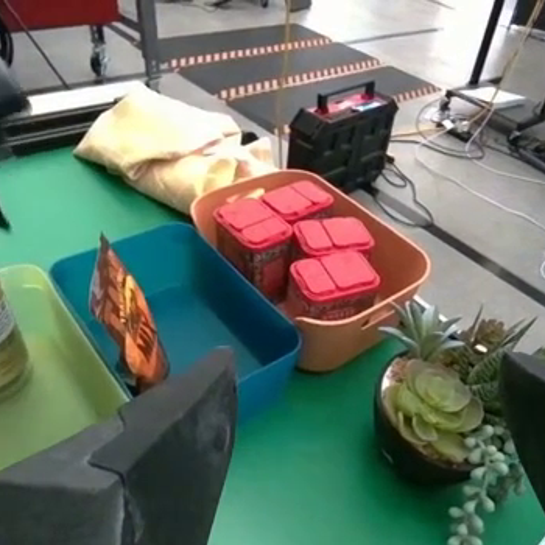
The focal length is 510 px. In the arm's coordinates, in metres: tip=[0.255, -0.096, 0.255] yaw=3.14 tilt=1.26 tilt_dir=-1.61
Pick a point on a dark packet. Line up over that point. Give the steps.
Dark packet: at (128, 327)
Going straight down, the gripper lands: below the image
Offset right in the image ~ -0.125 m
Offset up in the image ~ 0.178 m
Image right, in the arm's axes = (cos(yaw), sin(yaw)) = (cos(3.14), sin(3.14)) = (-1.000, 0.002)
Image up, in the arm's axes = (-sin(yaw), cos(yaw)) = (-0.002, -1.000)
Move = offset right * image right + offset up * image up = -0.125 * (-1.000, 0.002) + 0.178 * (-0.002, -1.000) = (0.125, -0.178) m
Target = tip + move = (0.255, -0.096) + (0.125, -0.178) = (0.380, -0.274) m
Distance to move = sqrt(0.125**2 + (-0.178)**2) = 0.218 m
Lined up already (within 0.02 m)? 0.218 >= 0.02, so no
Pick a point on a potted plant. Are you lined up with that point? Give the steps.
Potted plant: at (436, 397)
Going straight down, the gripper lands: below the image
Offset right in the image ~ 0.083 m
Offset up in the image ~ 0.142 m
Image right, in the arm's axes = (cos(yaw), sin(yaw)) = (cos(3.14), sin(3.14)) = (-1.000, 0.002)
Image up, in the arm's axes = (-sin(yaw), cos(yaw)) = (-0.002, -1.000)
Move = offset right * image right + offset up * image up = 0.083 * (-1.000, 0.002) + 0.142 * (-0.002, -1.000) = (-0.083, -0.142) m
Target = tip + move = (0.255, -0.096) + (-0.083, -0.142) = (0.172, -0.238) m
Distance to move = sqrt((-0.083)**2 + (-0.142)**2) = 0.164 m
Lined up (within 0.02 m)? 0.164 >= 0.02, so no
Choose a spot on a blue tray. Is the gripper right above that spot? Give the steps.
Blue tray: at (187, 319)
Going straight down, the gripper lands: below the image
Offset right in the image ~ -0.108 m
Offset up in the image ~ 0.269 m
Image right, in the arm's axes = (cos(yaw), sin(yaw)) = (cos(3.14), sin(3.14)) = (-1.000, 0.002)
Image up, in the arm's axes = (-sin(yaw), cos(yaw)) = (-0.002, -1.000)
Move = offset right * image right + offset up * image up = -0.108 * (-1.000, 0.002) + 0.269 * (-0.002, -1.000) = (0.107, -0.269) m
Target = tip + move = (0.255, -0.096) + (0.107, -0.269) = (0.362, -0.365) m
Distance to move = sqrt(0.107**2 + (-0.269)**2) = 0.289 m
Lined up (within 0.02 m)? 0.289 >= 0.02, so no
